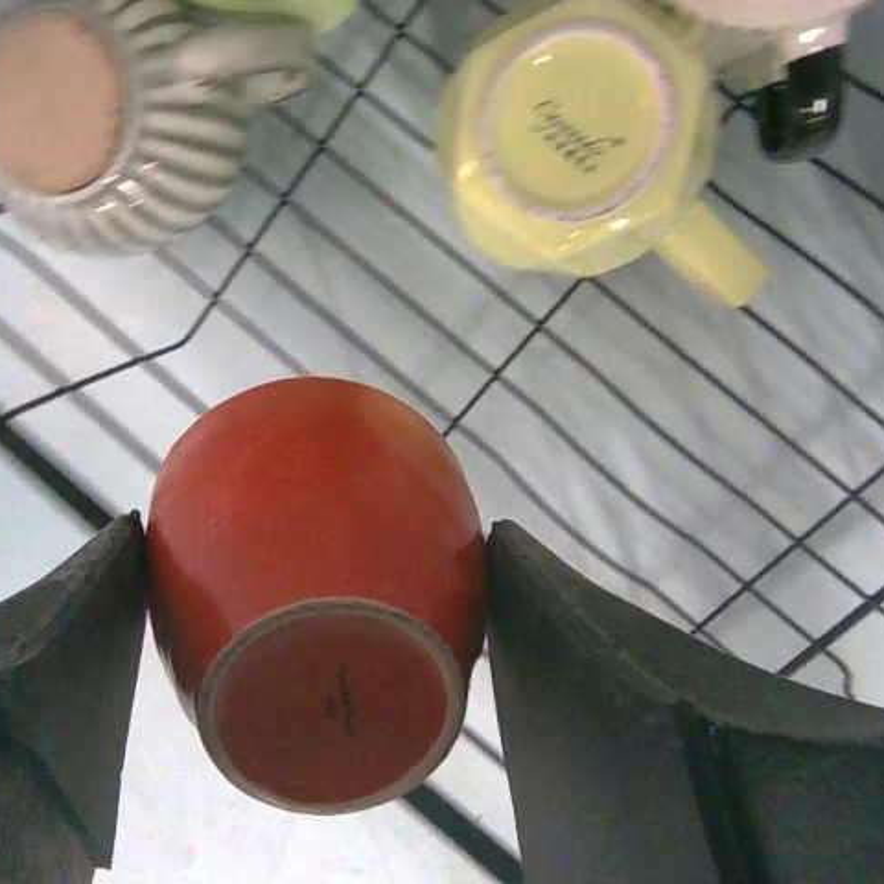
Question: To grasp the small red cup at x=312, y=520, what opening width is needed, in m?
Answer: 0.053m

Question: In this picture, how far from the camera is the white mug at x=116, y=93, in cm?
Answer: 25.9cm

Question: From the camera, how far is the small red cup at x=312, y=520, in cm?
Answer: 11.7cm

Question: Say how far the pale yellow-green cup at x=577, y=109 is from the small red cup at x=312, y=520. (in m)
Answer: 0.138m

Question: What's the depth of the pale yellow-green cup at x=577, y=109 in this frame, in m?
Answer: 0.195m

